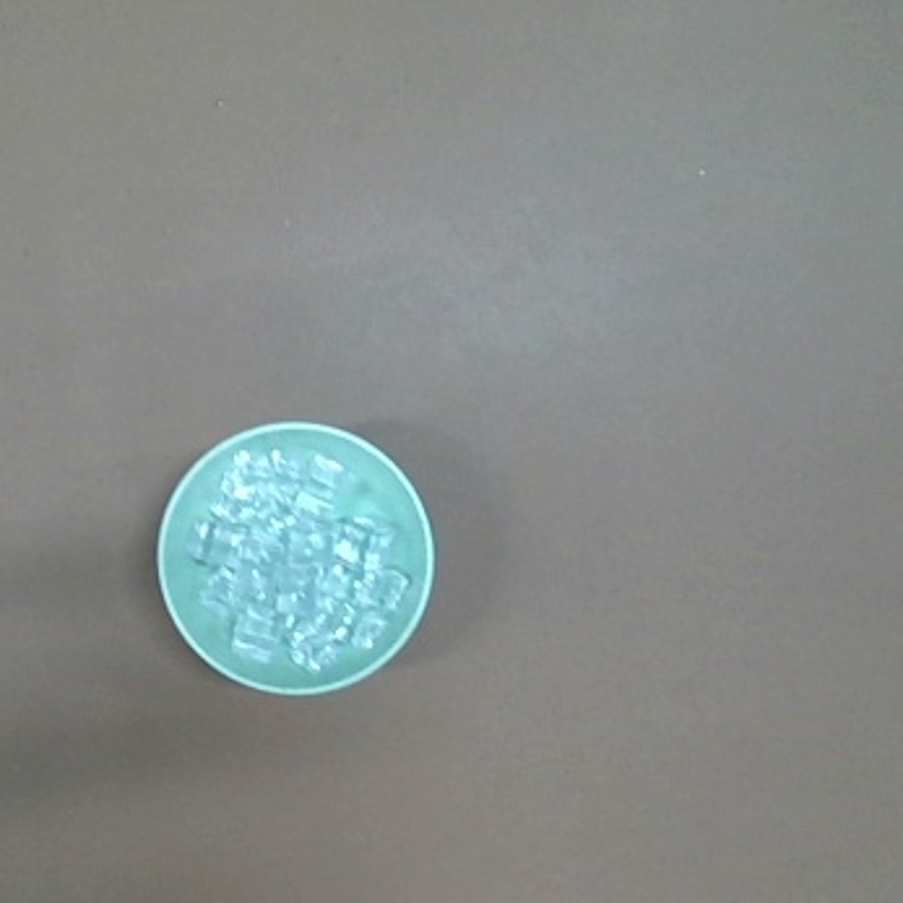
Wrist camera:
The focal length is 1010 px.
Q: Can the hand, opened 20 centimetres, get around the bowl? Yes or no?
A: Yes
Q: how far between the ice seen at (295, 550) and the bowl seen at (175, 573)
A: 6.2 centimetres
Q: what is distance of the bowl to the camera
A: 50.3 centimetres
